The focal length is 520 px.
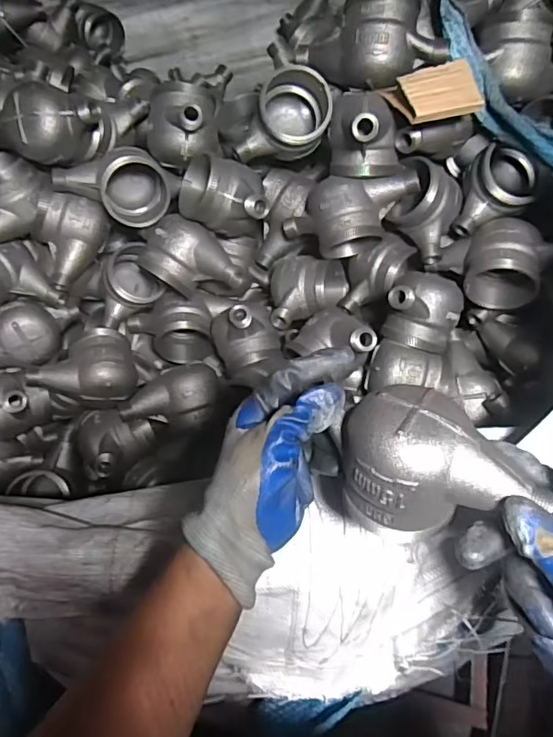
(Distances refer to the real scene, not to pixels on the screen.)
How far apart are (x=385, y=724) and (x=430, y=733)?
0.09 m

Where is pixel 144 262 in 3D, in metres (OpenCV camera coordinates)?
(-0.159, -0.128, 0.622)

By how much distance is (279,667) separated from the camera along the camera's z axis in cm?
44.0

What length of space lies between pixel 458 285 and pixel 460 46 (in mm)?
246

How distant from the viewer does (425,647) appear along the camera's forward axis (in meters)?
0.44

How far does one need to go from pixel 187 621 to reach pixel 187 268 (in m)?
0.41

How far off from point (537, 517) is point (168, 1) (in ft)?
3.62

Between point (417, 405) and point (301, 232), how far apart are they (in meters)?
0.36

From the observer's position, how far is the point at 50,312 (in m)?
0.66

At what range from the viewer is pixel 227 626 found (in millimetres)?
319

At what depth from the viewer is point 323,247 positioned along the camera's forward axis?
1.961 feet

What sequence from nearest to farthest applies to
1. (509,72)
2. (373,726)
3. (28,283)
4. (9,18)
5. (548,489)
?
(548,489)
(509,72)
(28,283)
(9,18)
(373,726)

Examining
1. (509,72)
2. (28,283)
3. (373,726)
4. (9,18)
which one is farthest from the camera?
(373,726)

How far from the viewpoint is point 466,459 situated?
0.990ft

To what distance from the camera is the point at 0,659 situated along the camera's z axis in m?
0.51

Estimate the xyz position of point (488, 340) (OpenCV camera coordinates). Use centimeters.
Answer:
(27.2, -3.6, 66.4)

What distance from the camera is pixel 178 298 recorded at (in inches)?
26.26

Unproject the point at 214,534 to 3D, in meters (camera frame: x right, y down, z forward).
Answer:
(-0.037, 0.100, 0.311)

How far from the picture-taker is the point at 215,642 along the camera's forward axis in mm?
314

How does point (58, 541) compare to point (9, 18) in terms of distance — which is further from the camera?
point (9, 18)

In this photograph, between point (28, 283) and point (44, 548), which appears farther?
point (28, 283)

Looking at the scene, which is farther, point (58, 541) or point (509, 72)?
point (509, 72)

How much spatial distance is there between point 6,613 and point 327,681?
304mm
